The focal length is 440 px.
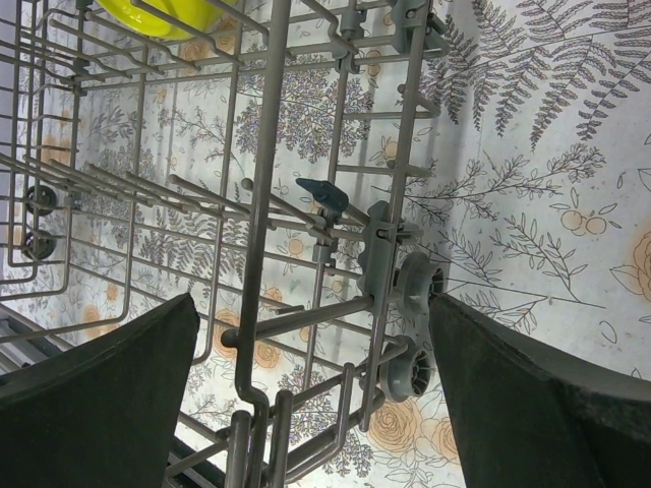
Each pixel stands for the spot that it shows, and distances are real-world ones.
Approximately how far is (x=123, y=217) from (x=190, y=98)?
0.471ft

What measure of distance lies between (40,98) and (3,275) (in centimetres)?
29.6

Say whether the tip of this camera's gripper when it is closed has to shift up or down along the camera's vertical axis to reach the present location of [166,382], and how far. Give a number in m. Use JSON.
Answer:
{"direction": "down", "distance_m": 0.018}

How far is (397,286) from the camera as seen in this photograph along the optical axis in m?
0.228

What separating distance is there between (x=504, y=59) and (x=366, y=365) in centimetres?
17.2

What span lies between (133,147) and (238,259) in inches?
7.03

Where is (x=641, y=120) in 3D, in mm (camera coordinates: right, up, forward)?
(141, 55, 199)

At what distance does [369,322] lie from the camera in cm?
27.7

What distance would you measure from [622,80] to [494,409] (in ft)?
0.598

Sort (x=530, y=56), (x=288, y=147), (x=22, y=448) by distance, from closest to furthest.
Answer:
1. (x=22, y=448)
2. (x=530, y=56)
3. (x=288, y=147)

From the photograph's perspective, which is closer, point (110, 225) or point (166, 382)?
point (166, 382)

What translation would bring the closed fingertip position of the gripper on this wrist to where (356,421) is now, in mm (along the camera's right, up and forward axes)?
(18, -56, 39)

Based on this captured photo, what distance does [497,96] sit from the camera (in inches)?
9.19

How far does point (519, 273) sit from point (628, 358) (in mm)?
59

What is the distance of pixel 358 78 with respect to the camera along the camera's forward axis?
0.921 ft

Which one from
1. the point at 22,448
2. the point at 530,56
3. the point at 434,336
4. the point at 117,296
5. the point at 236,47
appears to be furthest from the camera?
the point at 117,296

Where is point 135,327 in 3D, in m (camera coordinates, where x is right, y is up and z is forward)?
(-0.047, -0.021, 0.108)

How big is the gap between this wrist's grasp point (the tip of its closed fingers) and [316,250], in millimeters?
106

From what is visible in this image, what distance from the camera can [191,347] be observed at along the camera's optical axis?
0.141 m

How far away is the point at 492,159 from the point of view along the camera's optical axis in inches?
9.24

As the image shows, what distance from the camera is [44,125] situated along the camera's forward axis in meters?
0.535

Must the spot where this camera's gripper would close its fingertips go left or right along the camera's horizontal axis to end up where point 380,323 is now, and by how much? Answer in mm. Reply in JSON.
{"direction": "right", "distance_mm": 28}

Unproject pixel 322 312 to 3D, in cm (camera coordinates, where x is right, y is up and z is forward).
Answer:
(-0.1, -2.4, 15.4)

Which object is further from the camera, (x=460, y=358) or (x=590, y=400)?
(x=460, y=358)

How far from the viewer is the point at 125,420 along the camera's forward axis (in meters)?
0.092

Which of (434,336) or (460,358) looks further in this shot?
(434,336)

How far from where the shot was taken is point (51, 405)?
2.63 inches
